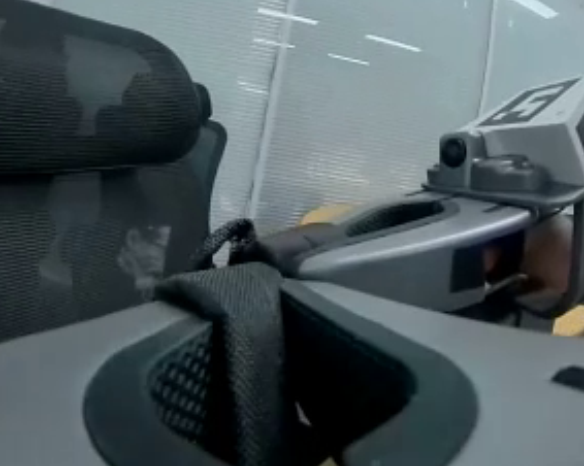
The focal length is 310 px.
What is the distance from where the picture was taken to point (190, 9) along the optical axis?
102.6 centimetres

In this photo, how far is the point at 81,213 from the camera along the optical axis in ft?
1.04

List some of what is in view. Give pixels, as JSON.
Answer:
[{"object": "flat woven black strap", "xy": [254, 363]}]

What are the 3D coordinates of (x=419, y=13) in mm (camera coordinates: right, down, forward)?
(646, -1004, 1183)

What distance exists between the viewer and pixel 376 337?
0.08 m

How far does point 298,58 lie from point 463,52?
2.874ft

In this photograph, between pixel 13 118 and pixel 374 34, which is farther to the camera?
pixel 374 34

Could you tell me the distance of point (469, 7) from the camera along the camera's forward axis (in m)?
1.20

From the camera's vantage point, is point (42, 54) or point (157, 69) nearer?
point (42, 54)

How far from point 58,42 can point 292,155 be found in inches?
46.54

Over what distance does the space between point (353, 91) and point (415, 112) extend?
13.37 inches

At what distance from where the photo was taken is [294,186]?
1422mm

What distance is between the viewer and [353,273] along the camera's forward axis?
0.12 metres

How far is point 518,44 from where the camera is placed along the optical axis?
51.74 inches

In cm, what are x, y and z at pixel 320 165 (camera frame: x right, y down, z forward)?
(13.5, -30.1, 140.4)

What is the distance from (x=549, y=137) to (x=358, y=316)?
0.14 metres

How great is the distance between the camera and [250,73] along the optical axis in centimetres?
118.3
